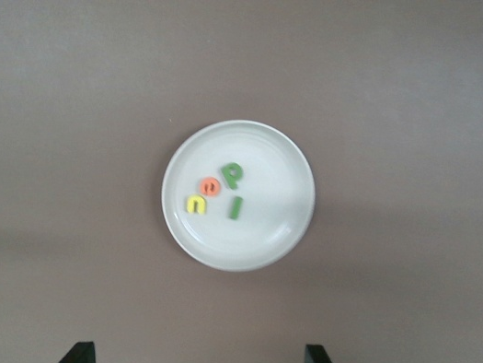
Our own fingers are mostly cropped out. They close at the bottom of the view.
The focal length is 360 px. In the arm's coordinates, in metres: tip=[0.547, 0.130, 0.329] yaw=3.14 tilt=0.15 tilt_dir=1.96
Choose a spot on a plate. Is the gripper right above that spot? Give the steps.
Plate: pixel (237, 191)
Going straight down, the gripper lands at: (202, 206)
Offset right in the image: about 0.048 m
Offset up in the image: about 0.019 m
Image right, in the arm's axes = (cos(yaw), sin(yaw)) = (cos(3.14), sin(3.14)) = (-1.000, 0.002)
Image up, in the arm's axes = (-sin(yaw), cos(yaw)) = (-0.002, -1.000)
Move = offset right * image right + offset up * image up = 0.048 * (-1.000, 0.002) + 0.019 * (-0.002, -1.000) = (-0.048, -0.019) m
Goal = tip + move = (0.547, 0.130) + (-0.048, -0.019) = (0.499, 0.111) m
Length of the move = sqrt((-0.048)^2 + (-0.019)^2) = 0.052 m
Lined up (within 0.02 m)? 0.052 >= 0.02, so no
